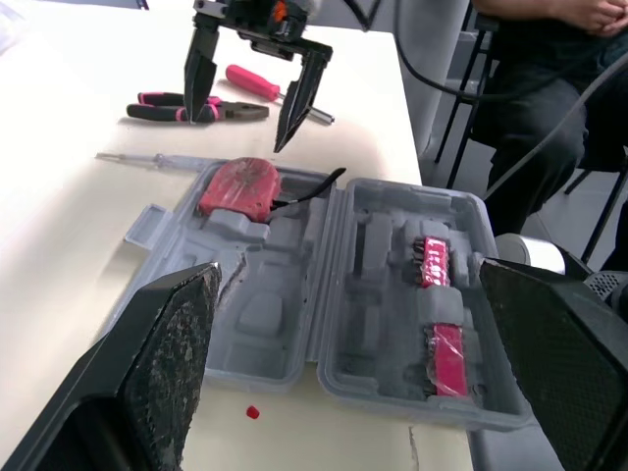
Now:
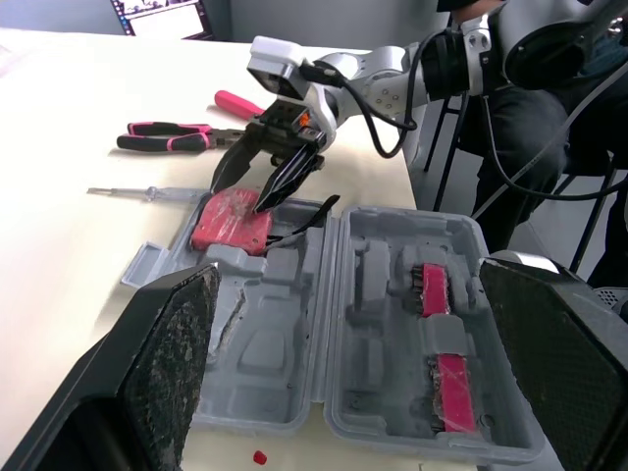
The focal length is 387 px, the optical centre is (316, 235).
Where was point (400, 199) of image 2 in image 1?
[406, 175]
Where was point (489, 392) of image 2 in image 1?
[483, 363]
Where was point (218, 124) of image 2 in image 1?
[228, 97]
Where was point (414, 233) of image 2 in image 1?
[418, 208]
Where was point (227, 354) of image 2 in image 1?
[225, 314]
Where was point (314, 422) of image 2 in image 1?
[307, 381]
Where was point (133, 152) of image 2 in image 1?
[143, 121]
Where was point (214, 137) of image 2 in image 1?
[223, 110]
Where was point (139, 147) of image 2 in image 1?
[149, 116]
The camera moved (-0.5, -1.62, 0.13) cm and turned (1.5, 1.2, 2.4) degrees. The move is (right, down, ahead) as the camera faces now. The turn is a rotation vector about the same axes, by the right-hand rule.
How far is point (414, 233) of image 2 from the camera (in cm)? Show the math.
Match in image 1: (418, 208)
Lens distortion: small
Corrected for the turn = (418, 208) rotated by (-1.5, -1.2, -2.4) degrees = (408, 214)
Shift in y = 214 - 233 = -19 px
Pixels from centre = 214 - 235 = -21 px
Depth = (focal length * move down - pixels from centre * move ahead) / shift = (387 * (-1.62) - (-21) * 0.13) / (-19) = (-626.94 - (-2.73)) / (-19) = -624.21 / (-19) = 32.9 cm
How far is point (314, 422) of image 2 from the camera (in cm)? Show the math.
Match in image 1: (307, 381)
Lens distortion: small
Corrected for the turn = (307, 381) rotated by (-1.5, -1.2, -2.4) degrees = (305, 393)
Shift in y = 393 - 422 = -29 px
Pixels from centre = 393 - 235 = 158 px
Depth = (focal length * move down - pixels from centre * move ahead) / shift = (387 * (-1.62) - 158 * 0.13) / (-29) = (-626.94 - 20.54) / (-29) = -647.48 / (-29) = 22.3 cm
